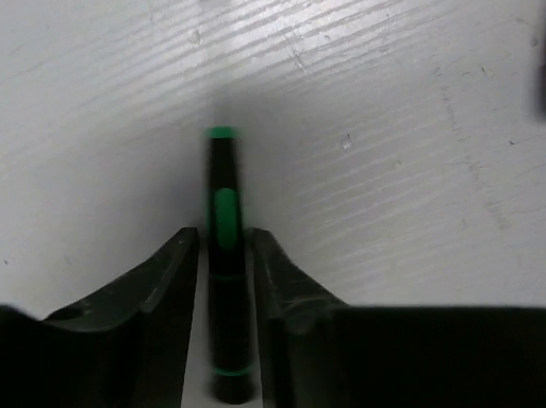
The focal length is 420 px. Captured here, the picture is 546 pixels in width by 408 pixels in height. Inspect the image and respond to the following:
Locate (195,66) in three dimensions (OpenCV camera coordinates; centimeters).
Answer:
(-2.5, -4.5, 13.4)

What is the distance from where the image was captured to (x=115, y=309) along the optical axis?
7.6 cm

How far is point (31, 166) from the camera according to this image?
0.455 feet

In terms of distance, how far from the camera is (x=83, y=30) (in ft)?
0.420

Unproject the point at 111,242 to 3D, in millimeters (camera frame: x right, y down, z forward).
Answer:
(-59, 14, 148)

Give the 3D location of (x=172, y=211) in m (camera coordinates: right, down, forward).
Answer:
(-0.035, 0.003, 0.146)

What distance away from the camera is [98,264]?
0.491 feet

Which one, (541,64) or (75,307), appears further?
(541,64)

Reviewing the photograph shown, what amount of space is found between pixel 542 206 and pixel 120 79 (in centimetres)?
15.2

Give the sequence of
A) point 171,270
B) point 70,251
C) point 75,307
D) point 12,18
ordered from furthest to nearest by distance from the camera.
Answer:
1. point 70,251
2. point 12,18
3. point 171,270
4. point 75,307

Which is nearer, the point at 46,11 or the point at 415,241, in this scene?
the point at 46,11

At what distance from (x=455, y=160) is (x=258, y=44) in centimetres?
7.8

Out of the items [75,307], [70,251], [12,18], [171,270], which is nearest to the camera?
[75,307]

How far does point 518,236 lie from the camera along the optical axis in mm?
157

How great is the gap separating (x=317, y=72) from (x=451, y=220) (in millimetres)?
71

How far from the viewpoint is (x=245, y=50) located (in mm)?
133

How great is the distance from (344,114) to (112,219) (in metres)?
0.089

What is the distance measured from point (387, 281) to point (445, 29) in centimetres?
8.8

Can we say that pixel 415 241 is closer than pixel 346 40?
No

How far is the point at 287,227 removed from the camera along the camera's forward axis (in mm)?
151

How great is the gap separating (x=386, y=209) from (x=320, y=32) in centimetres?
6.5

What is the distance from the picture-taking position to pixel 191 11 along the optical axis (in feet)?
0.423

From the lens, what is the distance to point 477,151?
0.147m
